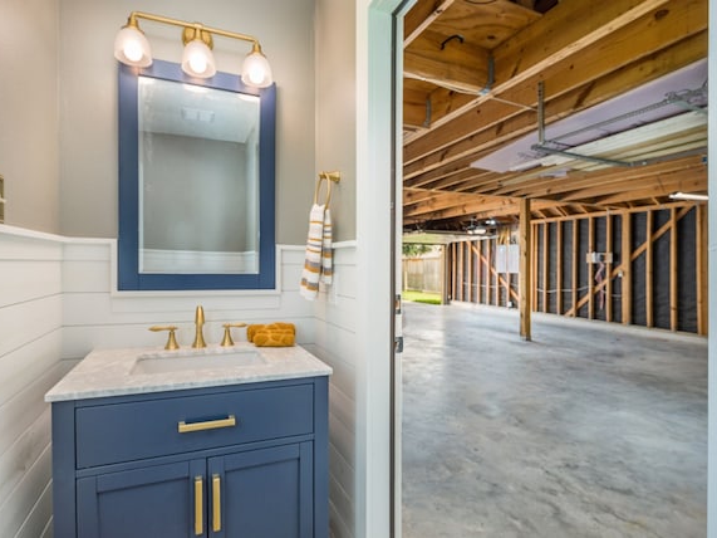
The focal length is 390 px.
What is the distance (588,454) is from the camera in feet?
8.74

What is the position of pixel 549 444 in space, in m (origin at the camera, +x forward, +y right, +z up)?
(2.80, 1.33, -1.22)

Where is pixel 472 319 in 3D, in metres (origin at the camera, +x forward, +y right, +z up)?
(9.26, 2.65, -1.19)

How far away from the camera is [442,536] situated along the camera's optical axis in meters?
1.83

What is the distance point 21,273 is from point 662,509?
3034 millimetres

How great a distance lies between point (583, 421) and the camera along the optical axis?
323cm

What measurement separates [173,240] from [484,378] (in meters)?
3.71

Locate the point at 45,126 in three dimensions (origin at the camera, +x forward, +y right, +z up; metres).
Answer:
(1.41, -1.15, 0.53)

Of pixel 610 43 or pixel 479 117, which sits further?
pixel 479 117

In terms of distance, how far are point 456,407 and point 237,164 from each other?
276 centimetres

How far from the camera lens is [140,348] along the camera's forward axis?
1648 millimetres

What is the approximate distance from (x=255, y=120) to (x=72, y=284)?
3.53ft

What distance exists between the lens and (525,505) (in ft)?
6.79

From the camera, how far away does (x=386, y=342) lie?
55.3 inches

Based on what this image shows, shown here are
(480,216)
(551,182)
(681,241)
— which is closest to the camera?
(551,182)

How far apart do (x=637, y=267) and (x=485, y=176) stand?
200 inches

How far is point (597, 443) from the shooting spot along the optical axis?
2847mm

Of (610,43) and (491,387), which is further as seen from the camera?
(491,387)

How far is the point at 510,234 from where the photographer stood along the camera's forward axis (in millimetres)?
10884

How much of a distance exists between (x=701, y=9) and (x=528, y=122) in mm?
1435

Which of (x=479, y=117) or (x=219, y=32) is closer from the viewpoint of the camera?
(x=219, y=32)

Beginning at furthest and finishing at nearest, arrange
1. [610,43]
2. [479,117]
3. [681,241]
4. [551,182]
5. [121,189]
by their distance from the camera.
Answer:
[681,241] → [551,182] → [479,117] → [610,43] → [121,189]

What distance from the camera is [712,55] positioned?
0.52 meters
